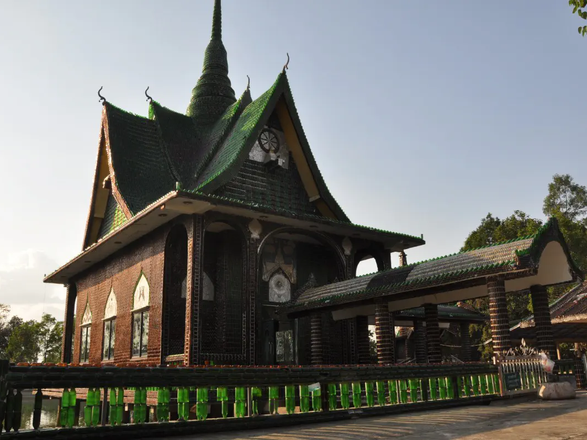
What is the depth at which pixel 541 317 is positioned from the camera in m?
13.3

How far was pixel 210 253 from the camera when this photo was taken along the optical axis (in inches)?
681

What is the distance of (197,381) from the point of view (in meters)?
7.69

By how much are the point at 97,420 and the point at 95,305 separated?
15.3 m

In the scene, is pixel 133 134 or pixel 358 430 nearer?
pixel 358 430

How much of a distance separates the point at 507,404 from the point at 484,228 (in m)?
30.9

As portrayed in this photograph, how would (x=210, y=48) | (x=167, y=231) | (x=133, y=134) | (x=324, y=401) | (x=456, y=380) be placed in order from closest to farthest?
1. (x=324, y=401)
2. (x=456, y=380)
3. (x=167, y=231)
4. (x=133, y=134)
5. (x=210, y=48)

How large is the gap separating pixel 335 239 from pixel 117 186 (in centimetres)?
742

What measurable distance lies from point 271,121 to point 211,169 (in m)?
2.74

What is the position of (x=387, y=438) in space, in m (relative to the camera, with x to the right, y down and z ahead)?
(1.14, 2.64, 6.42)

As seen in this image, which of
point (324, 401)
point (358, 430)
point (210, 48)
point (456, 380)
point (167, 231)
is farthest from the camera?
point (210, 48)

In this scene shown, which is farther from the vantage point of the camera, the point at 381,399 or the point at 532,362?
the point at 532,362

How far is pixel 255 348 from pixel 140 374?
8593 millimetres

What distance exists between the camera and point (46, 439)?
615 centimetres

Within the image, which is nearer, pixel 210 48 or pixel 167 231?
pixel 167 231

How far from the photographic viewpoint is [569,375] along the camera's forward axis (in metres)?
13.2

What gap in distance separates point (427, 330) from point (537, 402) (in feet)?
17.6

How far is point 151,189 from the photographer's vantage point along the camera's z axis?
59.8ft

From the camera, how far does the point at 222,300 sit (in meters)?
16.3

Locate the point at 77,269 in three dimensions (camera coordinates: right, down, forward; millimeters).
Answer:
(-8980, 2067, 22530)

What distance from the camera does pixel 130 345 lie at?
685 inches

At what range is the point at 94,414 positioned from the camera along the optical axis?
6.69 m

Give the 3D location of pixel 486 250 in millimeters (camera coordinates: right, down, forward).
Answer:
(4488, 707, 12338)
